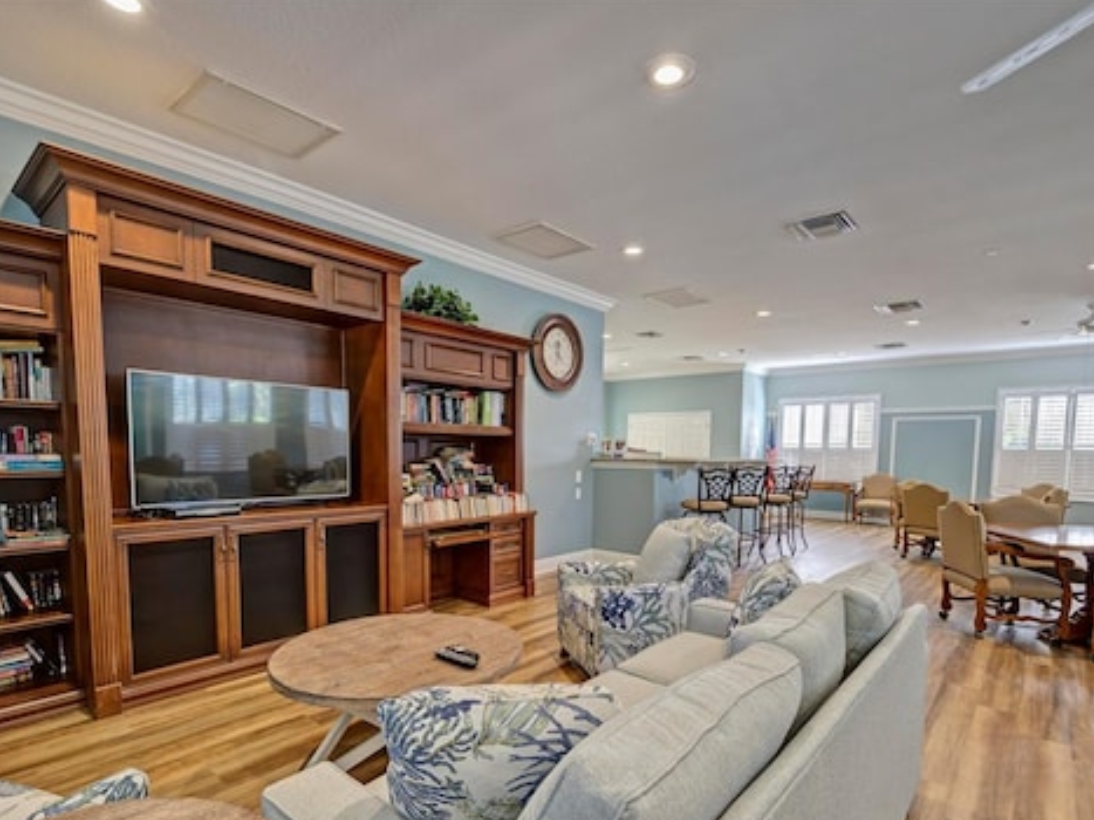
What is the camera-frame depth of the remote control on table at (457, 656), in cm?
222.3
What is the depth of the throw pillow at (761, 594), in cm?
224.8
